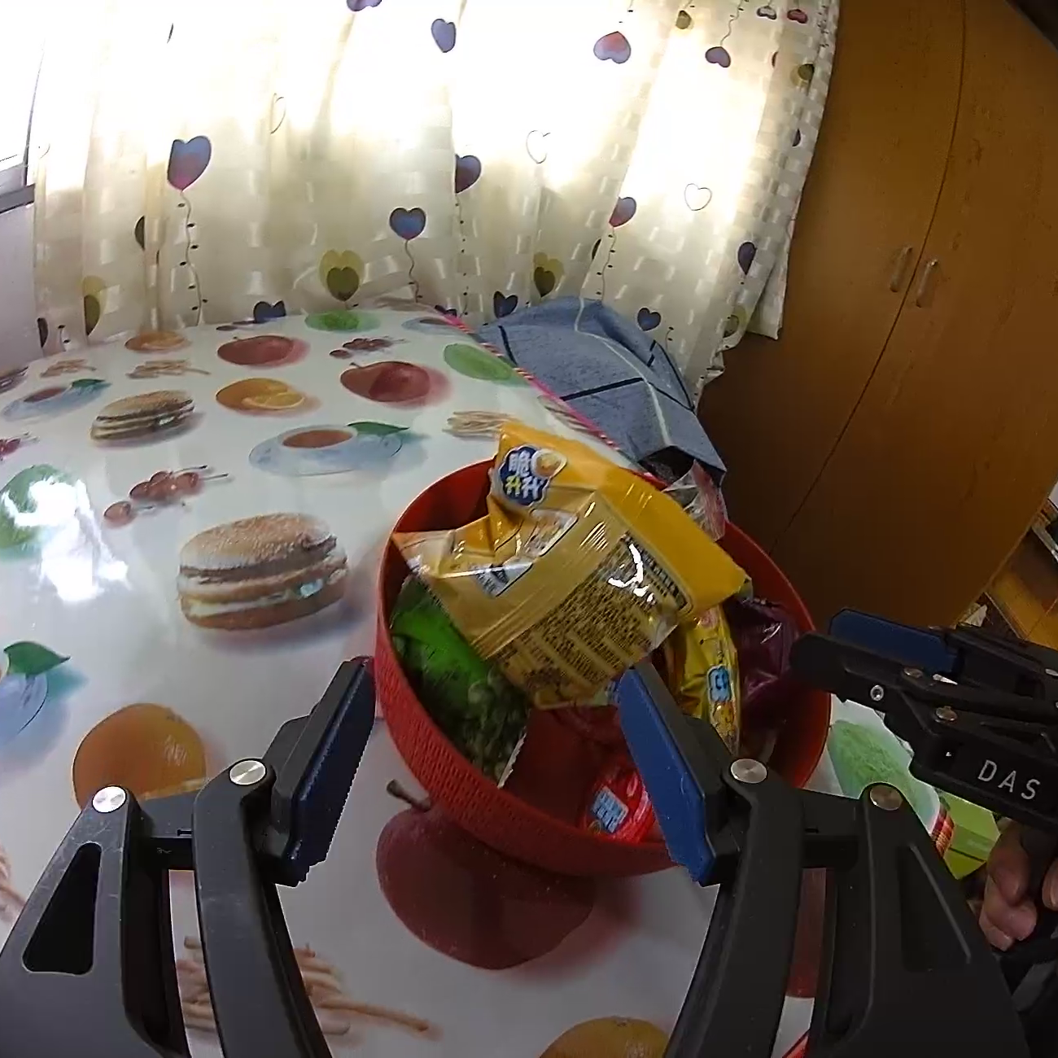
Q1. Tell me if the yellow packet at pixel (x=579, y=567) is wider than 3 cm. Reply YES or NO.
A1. YES

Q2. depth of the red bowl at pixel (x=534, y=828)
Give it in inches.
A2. 5.3 in.

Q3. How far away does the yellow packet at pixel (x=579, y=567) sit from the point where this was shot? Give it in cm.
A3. Estimated at 15.5 cm.

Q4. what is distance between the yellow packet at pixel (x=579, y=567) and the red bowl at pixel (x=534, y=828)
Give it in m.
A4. I'd say 0.083 m.

